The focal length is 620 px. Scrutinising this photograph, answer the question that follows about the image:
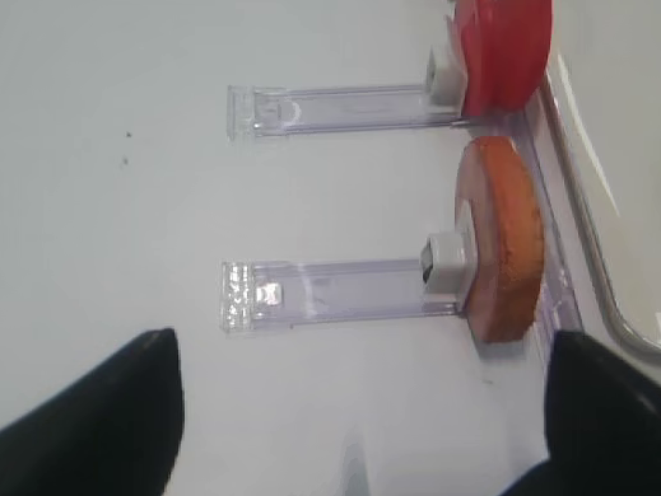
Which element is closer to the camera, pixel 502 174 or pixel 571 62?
pixel 502 174

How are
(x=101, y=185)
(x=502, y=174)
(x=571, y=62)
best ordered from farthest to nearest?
(x=571, y=62)
(x=101, y=185)
(x=502, y=174)

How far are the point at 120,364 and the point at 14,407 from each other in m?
0.253

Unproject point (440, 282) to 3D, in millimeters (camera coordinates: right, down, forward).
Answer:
(55, 17, 310)

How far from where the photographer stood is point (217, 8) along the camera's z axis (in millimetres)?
440

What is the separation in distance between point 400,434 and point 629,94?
10.35 inches

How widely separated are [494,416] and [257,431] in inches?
4.54

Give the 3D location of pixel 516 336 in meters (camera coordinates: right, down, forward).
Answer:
(0.083, 0.039, 0.278)

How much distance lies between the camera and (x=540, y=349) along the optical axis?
0.322 m

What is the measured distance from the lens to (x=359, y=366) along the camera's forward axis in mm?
322

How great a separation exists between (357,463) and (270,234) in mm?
131

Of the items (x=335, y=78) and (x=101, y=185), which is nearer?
(x=101, y=185)

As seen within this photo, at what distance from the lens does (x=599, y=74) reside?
1.322 ft

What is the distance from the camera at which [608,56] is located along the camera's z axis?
409 mm

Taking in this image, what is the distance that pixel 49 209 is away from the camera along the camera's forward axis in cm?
36.9

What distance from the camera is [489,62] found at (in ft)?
1.073

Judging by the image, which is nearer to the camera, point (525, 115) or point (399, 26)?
point (525, 115)

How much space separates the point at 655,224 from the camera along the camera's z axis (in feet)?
1.156

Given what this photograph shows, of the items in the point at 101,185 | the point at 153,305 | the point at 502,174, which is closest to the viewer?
the point at 502,174

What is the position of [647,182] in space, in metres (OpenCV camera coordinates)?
(0.189, -0.039, 0.365)

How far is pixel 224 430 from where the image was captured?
0.310 metres

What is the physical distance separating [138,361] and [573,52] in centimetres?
39.4

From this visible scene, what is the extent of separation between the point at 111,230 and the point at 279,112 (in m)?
0.124
